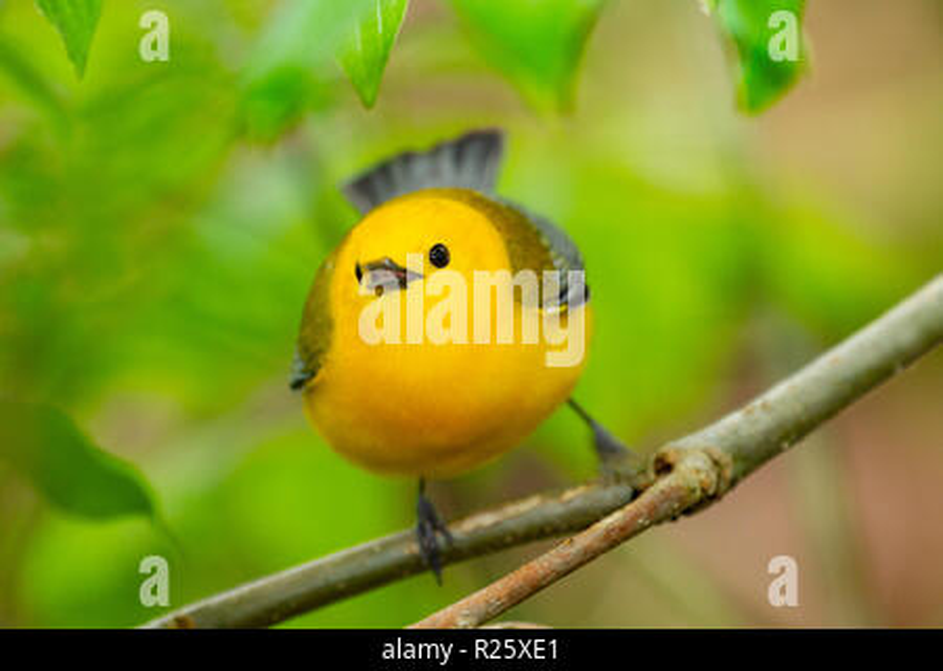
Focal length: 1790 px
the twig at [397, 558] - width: 0.7 centimeters
